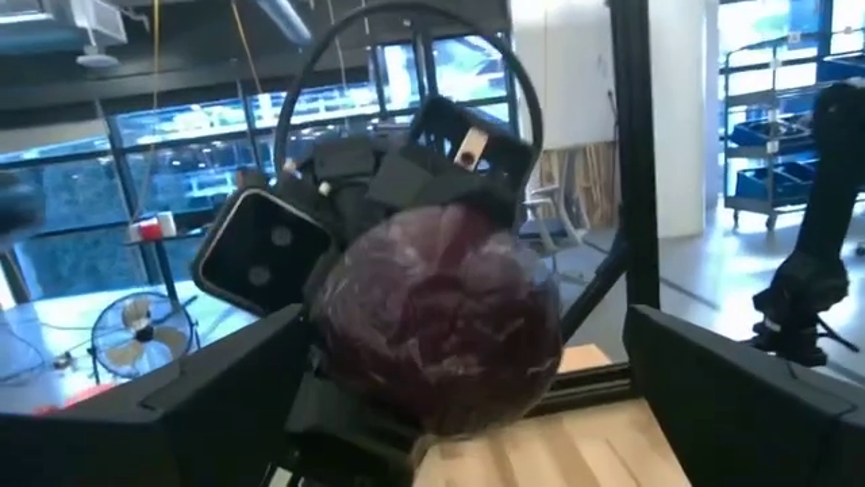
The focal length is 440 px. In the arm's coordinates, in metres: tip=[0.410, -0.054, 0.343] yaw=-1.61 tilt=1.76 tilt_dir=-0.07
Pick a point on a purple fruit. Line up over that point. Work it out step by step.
Purple fruit: pixel (439, 322)
Spot straight below the gripper: (475, 324)
Error right in the image: about -0.009 m
Error up in the image: about -0.007 m
Image right, in the arm's axes = (cos(yaw), sin(yaw)) = (cos(-1.61), sin(-1.61)) = (-0.039, -0.999)
Image up, in the arm's axes = (-sin(yaw), cos(yaw)) = (0.999, -0.039)
Move = error right * image right + error up * image up = -0.009 * (-0.039, -0.999) + (-0.007) * (0.999, -0.039) = (-0.007, 0.009) m
Target = tip + move = (0.410, -0.054) + (-0.007, 0.009) = (0.403, -0.045) m
Distance to move = sqrt((-0.007)^2 + 0.009^2) = 0.011 m
Lined up already (within 0.02 m)? 0.011 < 0.02, so yes
